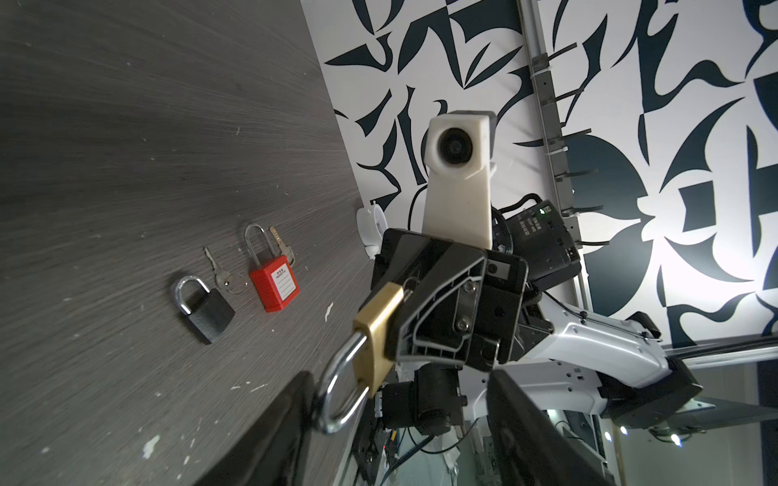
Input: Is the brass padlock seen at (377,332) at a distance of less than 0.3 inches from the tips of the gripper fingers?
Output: No.
